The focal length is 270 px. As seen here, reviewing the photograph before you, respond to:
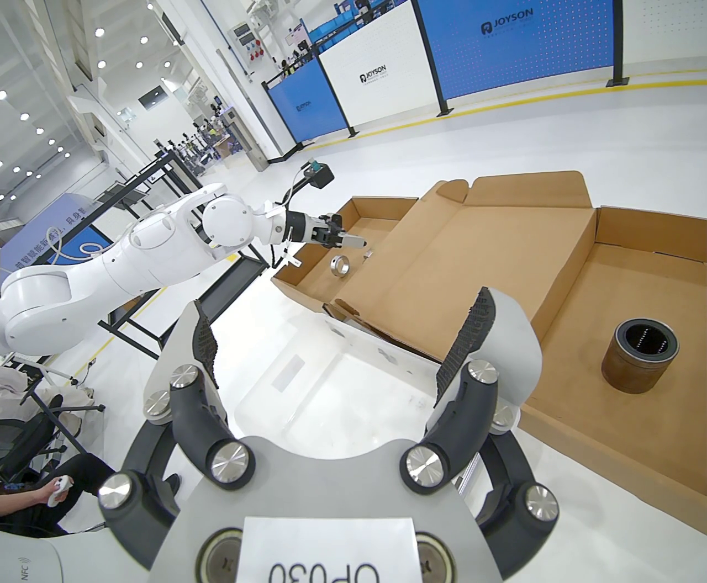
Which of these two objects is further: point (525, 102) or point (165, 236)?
point (525, 102)

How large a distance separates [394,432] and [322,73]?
4.083 metres

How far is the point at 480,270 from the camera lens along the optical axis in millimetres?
390

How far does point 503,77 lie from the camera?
2.152m

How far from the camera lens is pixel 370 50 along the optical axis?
106.21 inches

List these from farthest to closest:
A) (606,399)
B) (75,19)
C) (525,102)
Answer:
1. (75,19)
2. (525,102)
3. (606,399)

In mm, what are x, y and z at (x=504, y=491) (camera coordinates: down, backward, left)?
(56, -69, -46)

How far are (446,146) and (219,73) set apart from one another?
3185 mm

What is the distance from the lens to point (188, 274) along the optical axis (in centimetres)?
42.1

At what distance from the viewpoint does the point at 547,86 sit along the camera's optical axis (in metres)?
2.023

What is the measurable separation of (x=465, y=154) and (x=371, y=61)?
5.723ft

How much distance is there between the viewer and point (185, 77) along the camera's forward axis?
4.471 metres

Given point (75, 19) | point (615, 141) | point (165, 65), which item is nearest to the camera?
point (615, 141)

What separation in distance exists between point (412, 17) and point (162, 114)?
430.4 cm

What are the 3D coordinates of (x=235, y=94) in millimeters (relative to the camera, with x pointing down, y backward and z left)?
(-2661, -3592, 1398)

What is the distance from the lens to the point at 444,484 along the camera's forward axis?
2.19 inches

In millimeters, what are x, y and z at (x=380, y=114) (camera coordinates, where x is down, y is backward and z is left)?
(-2136, -3233, -532)

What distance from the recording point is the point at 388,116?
3.190 meters

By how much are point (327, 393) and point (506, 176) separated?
1.555 ft

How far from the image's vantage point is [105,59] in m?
3.765

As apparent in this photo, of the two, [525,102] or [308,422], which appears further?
[525,102]

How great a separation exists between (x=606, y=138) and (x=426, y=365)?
2.116 m

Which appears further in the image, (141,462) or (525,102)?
(525,102)
